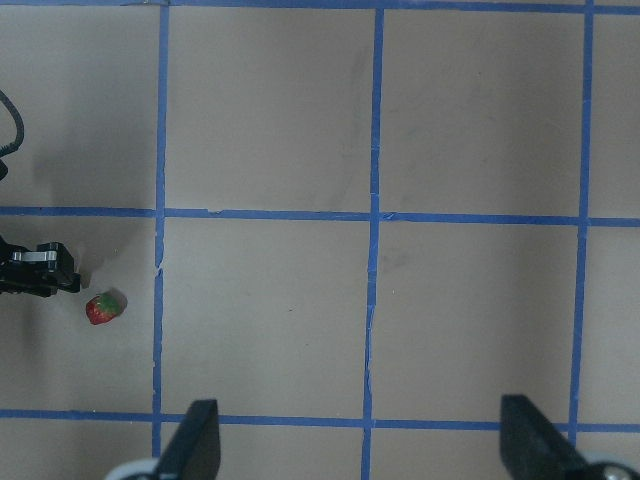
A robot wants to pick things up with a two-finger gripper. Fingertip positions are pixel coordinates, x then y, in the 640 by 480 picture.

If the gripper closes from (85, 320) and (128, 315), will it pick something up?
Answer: Yes

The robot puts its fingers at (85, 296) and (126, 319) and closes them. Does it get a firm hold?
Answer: No

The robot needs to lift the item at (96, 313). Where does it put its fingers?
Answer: [[75, 314], [135, 302]]

